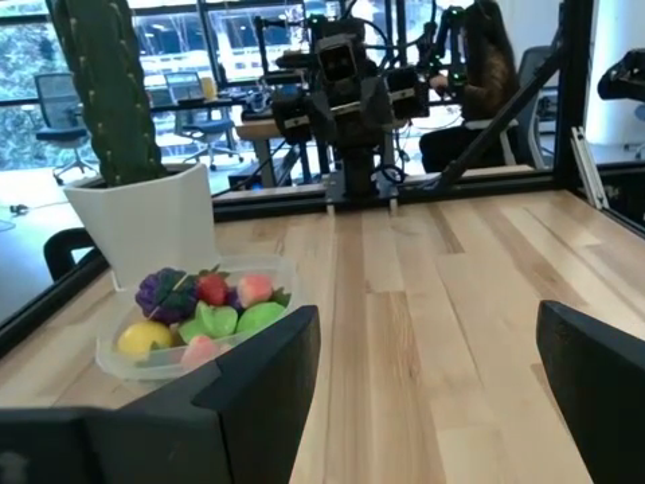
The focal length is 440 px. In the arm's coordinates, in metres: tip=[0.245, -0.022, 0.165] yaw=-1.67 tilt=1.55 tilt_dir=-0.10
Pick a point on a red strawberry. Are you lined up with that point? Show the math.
Red strawberry: at (212, 289)
Where the gripper would land if it went straight down: below the image
Error right in the image ≈ -0.181 m
Error up in the image ≈ 0.274 m
Image right, in the arm's axes = (cos(yaw), sin(yaw)) = (cos(-1.67), sin(-1.67)) = (-0.099, -0.995)
Image up, in the arm's axes = (-sin(yaw), cos(yaw)) = (0.995, -0.099)
Move = error right * image right + error up * image up = -0.181 * (-0.099, -0.995) + 0.274 * (0.995, -0.099) = (0.291, 0.153) m
Target = tip + move = (0.245, -0.022) + (0.291, 0.153) = (0.536, 0.131) m
Length of the move = sqrt(0.291^2 + 0.153^2) = 0.329 m
Lined up (within 0.02 m)? 0.329 >= 0.02, so no
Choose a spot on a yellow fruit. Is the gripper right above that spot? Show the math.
Yellow fruit: at (147, 336)
Where the gripper would land if it went straight down: below the image
Error right in the image ≈ -0.220 m
Error up in the image ≈ 0.217 m
Image right, in the arm's axes = (cos(yaw), sin(yaw)) = (cos(-1.67), sin(-1.67)) = (-0.099, -0.995)
Image up, in the arm's axes = (-sin(yaw), cos(yaw)) = (0.995, -0.099)
Move = error right * image right + error up * image up = -0.220 * (-0.099, -0.995) + 0.217 * (0.995, -0.099) = (0.238, 0.197) m
Target = tip + move = (0.245, -0.022) + (0.238, 0.197) = (0.483, 0.175) m
Length of the move = sqrt(0.238^2 + 0.197^2) = 0.309 m
Lined up (within 0.02 m)? 0.309 >= 0.02, so no
